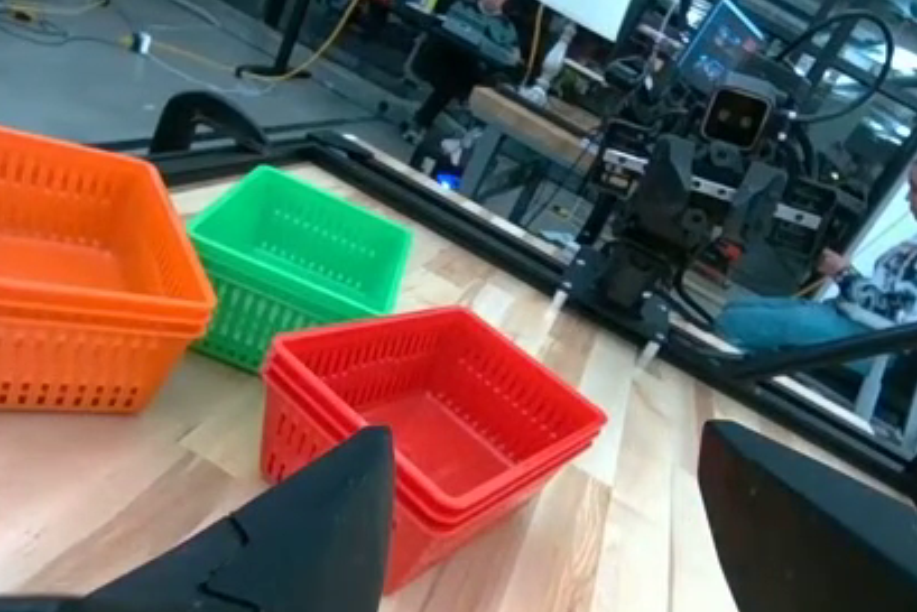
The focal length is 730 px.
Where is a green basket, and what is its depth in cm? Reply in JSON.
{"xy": [301, 254], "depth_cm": 51.7}
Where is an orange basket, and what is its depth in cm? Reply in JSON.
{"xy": [48, 292], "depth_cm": 27.0}
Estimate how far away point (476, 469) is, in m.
0.41
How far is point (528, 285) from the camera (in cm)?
76.9
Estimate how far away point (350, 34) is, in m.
4.56
